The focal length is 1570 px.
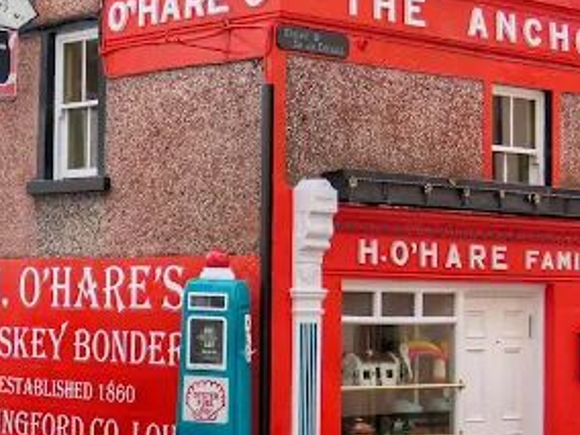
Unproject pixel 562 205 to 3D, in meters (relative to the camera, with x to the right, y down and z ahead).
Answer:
(2.69, -0.12, 15.66)

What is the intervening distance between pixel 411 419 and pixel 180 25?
4.27 m

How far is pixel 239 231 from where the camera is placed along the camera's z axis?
45.5 ft

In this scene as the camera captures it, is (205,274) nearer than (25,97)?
Yes

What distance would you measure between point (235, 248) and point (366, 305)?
1397 millimetres

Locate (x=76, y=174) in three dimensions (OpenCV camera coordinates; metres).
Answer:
(-2.15, -0.43, 15.70)

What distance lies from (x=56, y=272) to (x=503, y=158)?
463 centimetres

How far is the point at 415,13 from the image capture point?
14.7m

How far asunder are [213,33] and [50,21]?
2509 mm

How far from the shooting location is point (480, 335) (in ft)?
50.9

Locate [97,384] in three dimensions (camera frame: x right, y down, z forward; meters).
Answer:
(-1.87, 1.63, 15.13)

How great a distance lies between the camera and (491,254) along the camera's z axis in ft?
50.0

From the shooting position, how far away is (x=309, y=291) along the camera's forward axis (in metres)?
13.5

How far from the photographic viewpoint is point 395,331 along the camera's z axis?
1473 centimetres

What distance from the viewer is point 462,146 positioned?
49.9 feet

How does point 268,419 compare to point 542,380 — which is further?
point 542,380

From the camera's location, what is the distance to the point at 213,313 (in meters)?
13.2

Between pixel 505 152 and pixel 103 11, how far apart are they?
13.9 feet

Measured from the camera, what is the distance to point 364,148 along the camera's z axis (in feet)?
46.8

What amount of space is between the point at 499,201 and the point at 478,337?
56.6 inches
